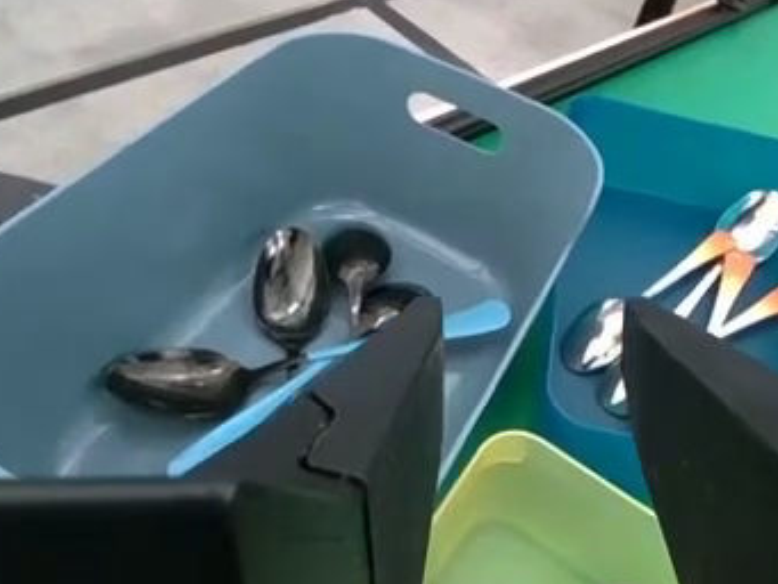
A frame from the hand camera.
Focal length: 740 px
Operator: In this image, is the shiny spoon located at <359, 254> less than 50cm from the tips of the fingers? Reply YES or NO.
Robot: YES
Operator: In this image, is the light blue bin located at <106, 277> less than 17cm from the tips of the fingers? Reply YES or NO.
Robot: NO
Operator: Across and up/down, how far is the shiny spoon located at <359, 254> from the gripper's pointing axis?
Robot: 7.2cm left, then 11.6cm down
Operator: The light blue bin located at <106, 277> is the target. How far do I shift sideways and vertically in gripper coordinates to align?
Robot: 16.8cm left, then 8.5cm down
